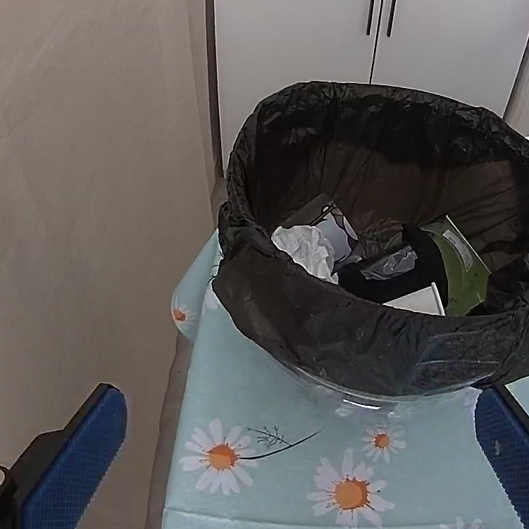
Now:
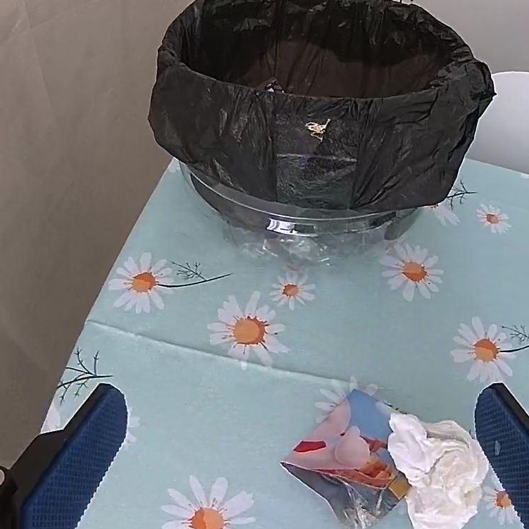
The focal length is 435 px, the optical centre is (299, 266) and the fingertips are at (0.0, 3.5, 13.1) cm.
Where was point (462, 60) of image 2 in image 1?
out of view
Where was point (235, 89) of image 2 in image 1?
[380, 311]
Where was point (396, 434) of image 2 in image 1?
out of view
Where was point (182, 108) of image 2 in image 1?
[279, 301]
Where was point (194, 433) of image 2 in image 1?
out of view
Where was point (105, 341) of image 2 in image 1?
out of view
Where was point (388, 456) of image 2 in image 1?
out of view
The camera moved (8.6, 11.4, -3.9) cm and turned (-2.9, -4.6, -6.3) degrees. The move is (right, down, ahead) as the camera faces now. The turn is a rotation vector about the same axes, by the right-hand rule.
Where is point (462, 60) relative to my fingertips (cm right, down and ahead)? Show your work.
In image 1: out of view, so can't triangulate
Depth ≈ 27.4 cm
Right of the camera ≈ 11.8 cm
Down from the camera ≈ -14.9 cm
Offset = (right, down, depth) - fingertips = (11.8, -14.9, 27.4) - (0.0, 3.5, 13.1) = (11.8, -18.4, 14.3) cm
Would the fingertips close on that exact spot? no
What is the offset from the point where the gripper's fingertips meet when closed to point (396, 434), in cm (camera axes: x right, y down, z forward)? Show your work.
In image 1: out of view, so can't triangulate
Depth ≈ 24.8 cm
Right of the camera ≈ 6.0 cm
Down from the camera ≈ 10.3 cm
Offset = (right, down, depth) - fingertips = (6.0, 10.3, 24.8) - (0.0, 3.5, 13.1) = (6.0, 6.8, 11.7) cm
Would the fingertips close on that exact spot? no
